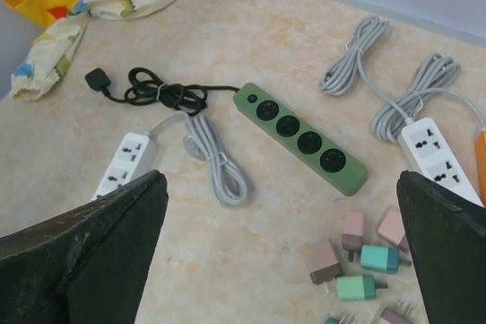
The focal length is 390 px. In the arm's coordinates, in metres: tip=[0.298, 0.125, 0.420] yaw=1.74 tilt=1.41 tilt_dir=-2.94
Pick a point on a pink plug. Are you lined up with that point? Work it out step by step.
Pink plug: pixel (354, 216)
Where the gripper would land if lowered vertically: (336, 299)
Offset right in the image ≈ 0.029 m
Offset up in the image ≈ 0.094 m
Image right, in the arm's axes = (cos(yaw), sin(yaw)) = (cos(1.74), sin(1.74)) = (-0.168, 0.986)
Image up, in the arm's axes = (-sin(yaw), cos(yaw)) = (-0.986, -0.168)
Move = offset right × image right + offset up × image up = 0.029 × (-0.168, 0.986) + 0.094 × (-0.986, -0.168) = (-0.098, 0.013) m
New position = tip + move = (0.298, 0.125) + (-0.098, 0.013) = (0.200, 0.138) m
Distance to move = √((-0.098)² + 0.013²) = 0.099 m
Lined up (within 0.02 m)? 0.099 ≥ 0.02, so no
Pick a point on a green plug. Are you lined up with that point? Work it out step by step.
Green plug: pixel (357, 286)
Where the gripper would land if lowered vertically: (336, 299)
Offset right in the image ≈ 0.027 m
Offset up in the image ≈ 0.010 m
Image right, in the arm's axes = (cos(yaw), sin(yaw)) = (cos(1.74), sin(1.74)) = (-0.168, 0.986)
Image up, in the arm's axes = (-sin(yaw), cos(yaw)) = (-0.986, -0.168)
Move = offset right × image right + offset up × image up = 0.027 × (-0.168, 0.986) + 0.010 × (-0.986, -0.168) = (-0.014, 0.025) m
New position = tip + move = (0.298, 0.125) + (-0.014, 0.025) = (0.284, 0.150) m
Distance to move = √((-0.014)² + 0.025²) = 0.029 m
Lined up (within 0.02 m)? 0.029 ≥ 0.02, so no
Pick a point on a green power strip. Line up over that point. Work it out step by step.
Green power strip: pixel (330, 161)
Where the gripper would land if lowered vertically: (336, 299)
Offset right in the image ≈ 0.001 m
Offset up in the image ≈ 0.179 m
Image right, in the arm's axes = (cos(yaw), sin(yaw)) = (cos(1.74), sin(1.74)) = (-0.168, 0.986)
Image up, in the arm's axes = (-sin(yaw), cos(yaw)) = (-0.986, -0.168)
Move = offset right × image right + offset up × image up = 0.001 × (-0.168, 0.986) + 0.179 × (-0.986, -0.168) = (-0.177, -0.029) m
New position = tip + move = (0.298, 0.125) + (-0.177, -0.029) = (0.121, 0.096) m
Distance to move = √((-0.177)² + (-0.029)²) = 0.179 m
Lined up already (within 0.02 m)? 0.179 ≥ 0.02, so no
